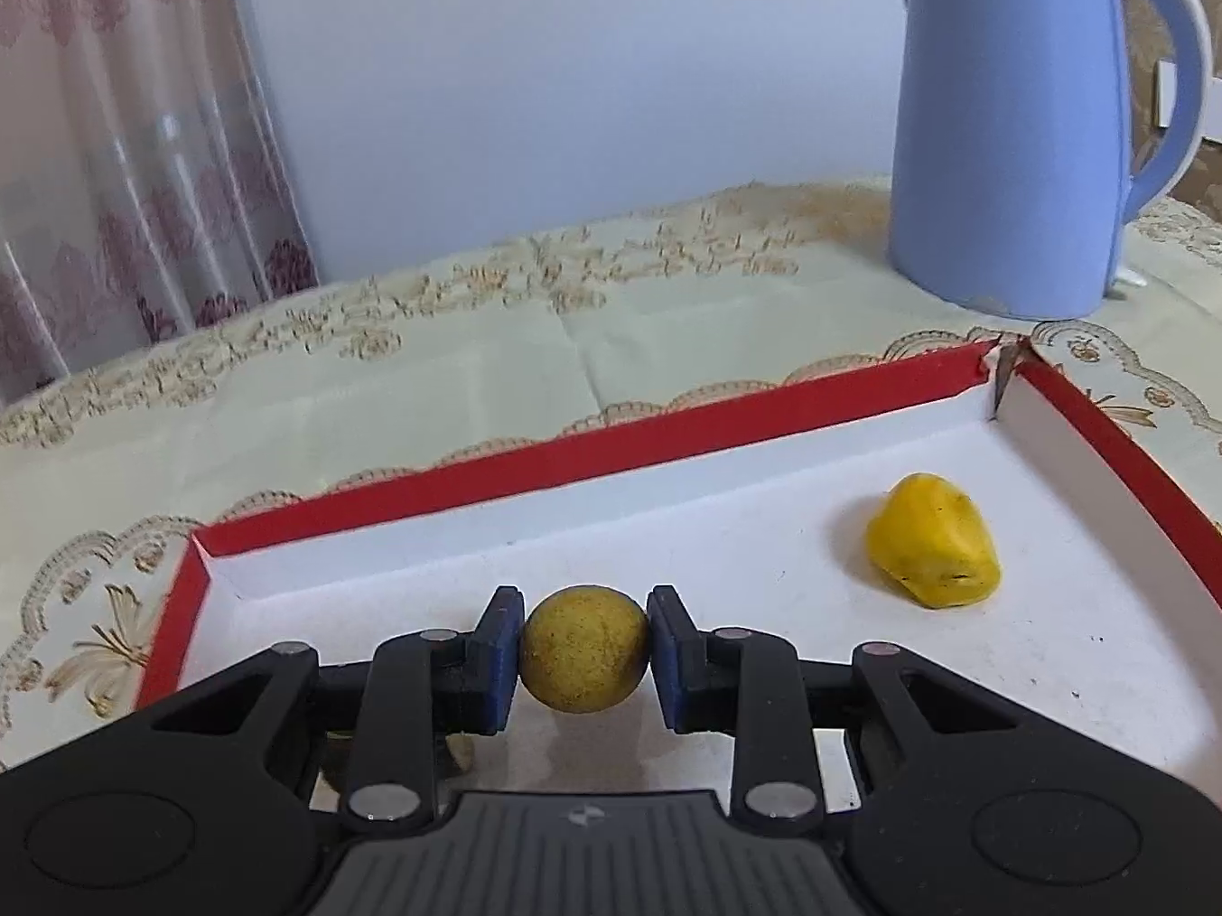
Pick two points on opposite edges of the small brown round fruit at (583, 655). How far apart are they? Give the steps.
Physical size: about 2.7 cm
Endpoints: (583, 585), (583, 714)
Size in the image = 714 - 585 = 129 px
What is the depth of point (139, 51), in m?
0.751
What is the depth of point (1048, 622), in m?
0.169
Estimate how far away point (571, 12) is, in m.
0.878
